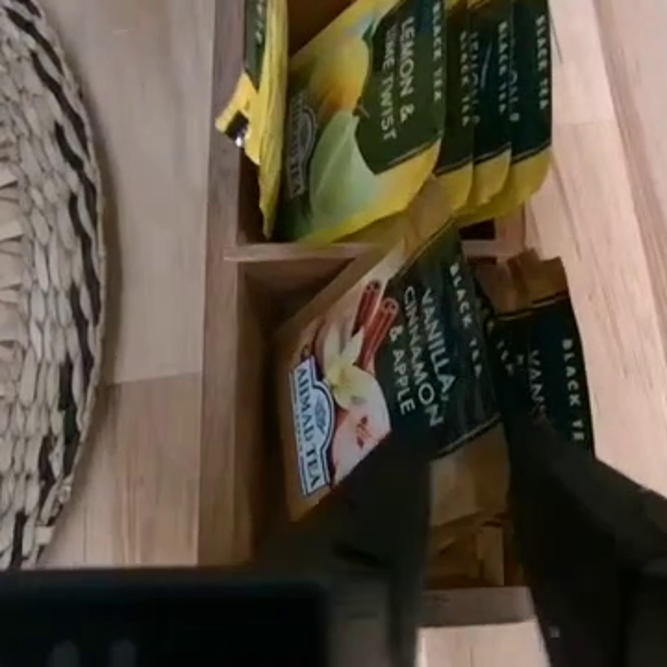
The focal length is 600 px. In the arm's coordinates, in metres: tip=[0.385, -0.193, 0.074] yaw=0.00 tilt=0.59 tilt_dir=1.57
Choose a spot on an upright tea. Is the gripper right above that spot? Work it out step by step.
Upright tea: pixel (391, 362)
Going straight down, the gripper lands at: (477, 438)
Offset right in the image ~ -0.017 m
Offset up in the image ~ 0.017 m
Image right, in the arm's axes = (cos(yaw), sin(yaw)) = (cos(0.00), sin(0.00)) = (1.000, 0.000)
Image up, in the arm's axes = (-sin(yaw), cos(yaw)) = (0.000, 1.000)
Move = offset right * image right + offset up * image up = -0.017 * (1.000, 0.000) + 0.017 * (0.000, 1.000) = (-0.017, 0.017) m
Target = tip + move = (0.385, -0.193) + (-0.017, 0.017) = (0.368, -0.176) m
Distance to move = sqrt((-0.017)**2 + 0.017**2) = 0.024 m
Lined up (within 0.02 m)? 0.024 >= 0.02, so no
